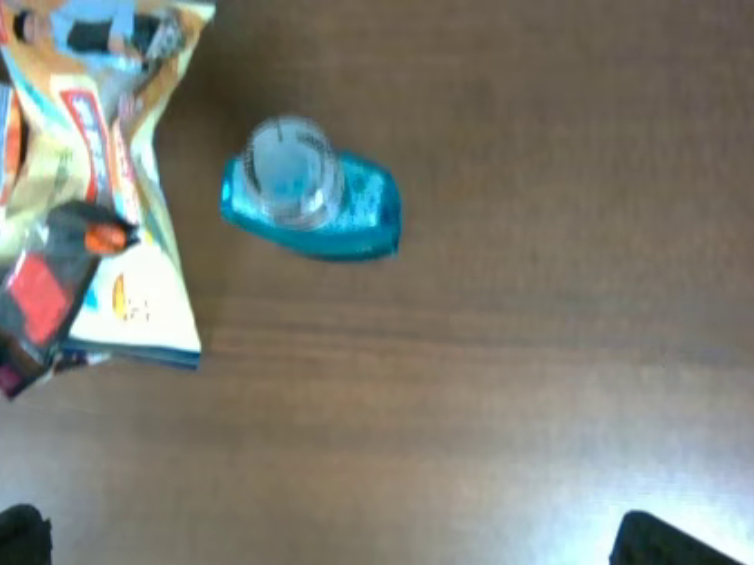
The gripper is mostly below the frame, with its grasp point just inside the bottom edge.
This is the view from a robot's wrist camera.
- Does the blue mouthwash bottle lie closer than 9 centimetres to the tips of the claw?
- No
